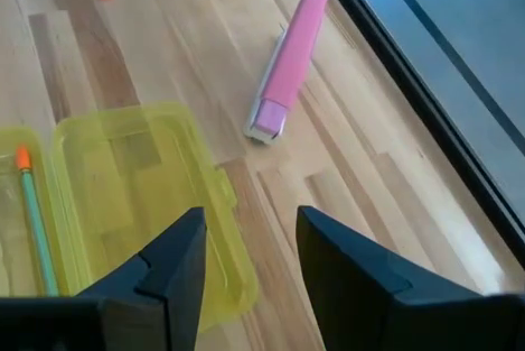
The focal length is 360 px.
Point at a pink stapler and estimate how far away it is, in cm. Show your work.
Pixel: (286, 75)
Edges: (272, 57), (307, 71)
Span in pixels = sqrt((307 - 272)^2 + (71 - 57)^2) = 38 px
True span ≈ 3.8 cm
Depth = focal length * true span / span in pixels = 360 * 3.8 / 38 = 36.0 cm
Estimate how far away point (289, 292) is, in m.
0.337
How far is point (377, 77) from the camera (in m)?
0.473
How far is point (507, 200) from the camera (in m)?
0.422
